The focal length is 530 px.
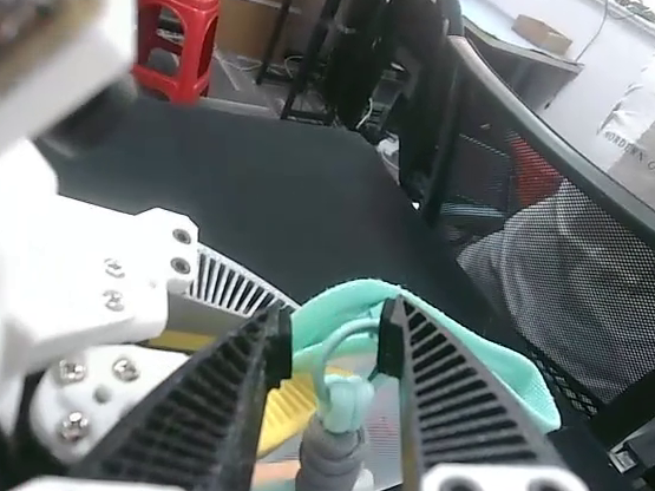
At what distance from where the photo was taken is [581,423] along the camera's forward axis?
48.3 centimetres

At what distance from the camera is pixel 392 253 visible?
569 millimetres

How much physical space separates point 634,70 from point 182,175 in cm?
165.2

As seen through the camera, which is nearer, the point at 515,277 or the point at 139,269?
the point at 139,269

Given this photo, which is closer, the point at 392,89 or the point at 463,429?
the point at 463,429

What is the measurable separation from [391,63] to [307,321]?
1.99 metres

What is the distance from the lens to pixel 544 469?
3.13 inches

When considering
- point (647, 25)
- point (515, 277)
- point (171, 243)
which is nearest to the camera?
point (171, 243)

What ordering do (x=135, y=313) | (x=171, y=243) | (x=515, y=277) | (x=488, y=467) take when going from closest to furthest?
(x=488, y=467) → (x=135, y=313) → (x=171, y=243) → (x=515, y=277)

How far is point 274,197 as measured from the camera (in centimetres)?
56.1

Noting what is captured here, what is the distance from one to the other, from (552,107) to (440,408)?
79.93 inches

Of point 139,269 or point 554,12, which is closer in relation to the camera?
point 139,269

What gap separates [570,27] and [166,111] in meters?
1.72

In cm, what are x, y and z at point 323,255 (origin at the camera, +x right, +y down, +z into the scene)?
(-0.3, 1.0, 52.1)

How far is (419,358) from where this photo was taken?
108 millimetres

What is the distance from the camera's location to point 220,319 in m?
0.15

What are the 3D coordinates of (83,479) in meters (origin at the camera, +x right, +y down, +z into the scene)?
(-0.033, 0.032, 0.074)

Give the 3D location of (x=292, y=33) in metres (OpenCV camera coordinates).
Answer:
(-0.155, -0.929, 2.359)

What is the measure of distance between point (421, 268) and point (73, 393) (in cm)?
49.6

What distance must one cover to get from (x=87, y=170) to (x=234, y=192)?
133 mm

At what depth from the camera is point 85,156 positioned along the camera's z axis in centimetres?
49.4

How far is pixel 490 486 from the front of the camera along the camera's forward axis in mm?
76

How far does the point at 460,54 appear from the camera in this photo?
646 mm
